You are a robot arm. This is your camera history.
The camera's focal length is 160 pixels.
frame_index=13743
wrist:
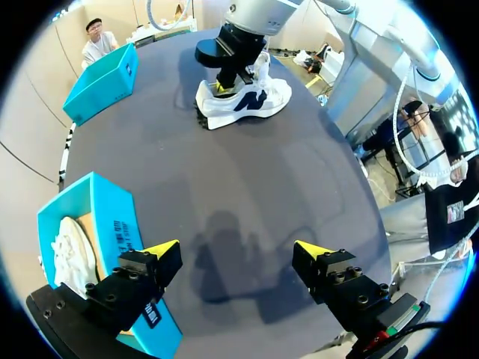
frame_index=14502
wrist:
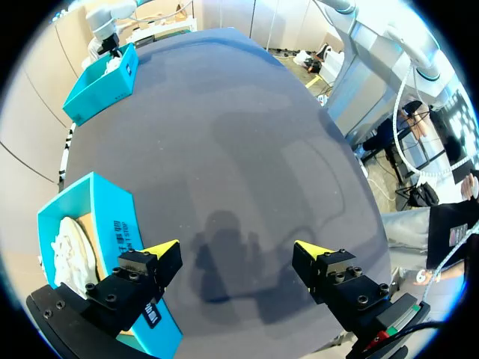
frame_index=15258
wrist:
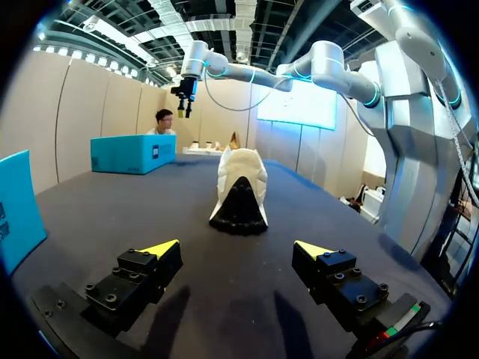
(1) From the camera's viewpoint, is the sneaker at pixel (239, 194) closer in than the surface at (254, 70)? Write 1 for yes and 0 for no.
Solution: 1
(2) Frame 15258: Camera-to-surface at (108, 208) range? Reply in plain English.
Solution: Close to 0.239m.
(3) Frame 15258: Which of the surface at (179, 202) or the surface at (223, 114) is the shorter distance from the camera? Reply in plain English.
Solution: The surface at (179, 202).
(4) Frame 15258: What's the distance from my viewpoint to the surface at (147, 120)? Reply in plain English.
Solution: The depth is 2.338m.
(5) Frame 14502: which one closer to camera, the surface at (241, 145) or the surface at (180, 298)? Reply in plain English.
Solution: The surface at (180, 298) is closer.
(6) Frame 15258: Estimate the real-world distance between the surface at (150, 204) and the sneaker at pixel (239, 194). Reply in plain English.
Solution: The distance is about 0.200m.
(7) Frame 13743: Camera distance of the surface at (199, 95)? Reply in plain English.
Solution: It's roughly 0.323m from the lens.
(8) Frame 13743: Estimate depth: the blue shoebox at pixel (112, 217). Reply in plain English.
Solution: It's 0.212m away.
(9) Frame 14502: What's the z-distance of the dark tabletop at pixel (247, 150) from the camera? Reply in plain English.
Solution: Around 0.378m.
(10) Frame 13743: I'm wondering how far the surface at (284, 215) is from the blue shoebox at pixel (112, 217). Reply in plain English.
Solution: Best guess: 0.345m.
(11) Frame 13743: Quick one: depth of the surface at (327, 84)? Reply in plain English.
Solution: About 1.792m from the camera.
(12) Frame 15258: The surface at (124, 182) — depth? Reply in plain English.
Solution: I'd say 0.398m.
